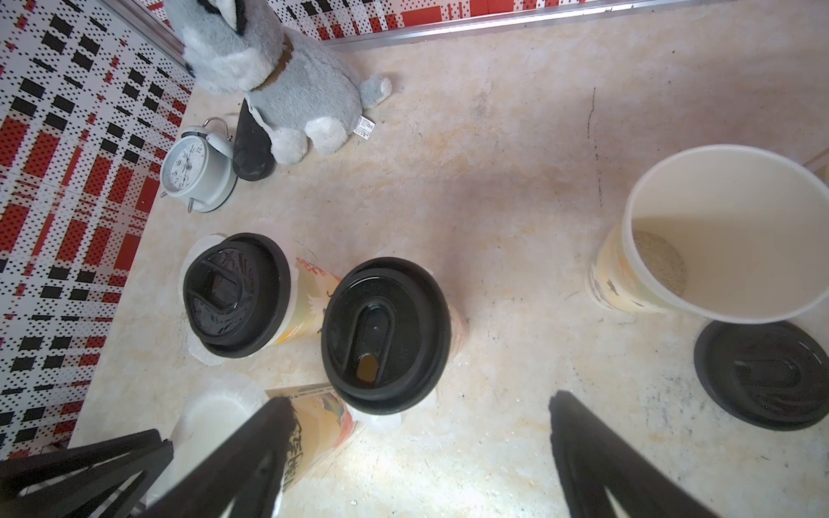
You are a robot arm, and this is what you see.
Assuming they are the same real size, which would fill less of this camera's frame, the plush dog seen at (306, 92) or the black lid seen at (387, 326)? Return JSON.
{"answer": "the plush dog"}
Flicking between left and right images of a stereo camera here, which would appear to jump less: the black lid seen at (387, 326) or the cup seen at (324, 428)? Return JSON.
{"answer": "the cup"}
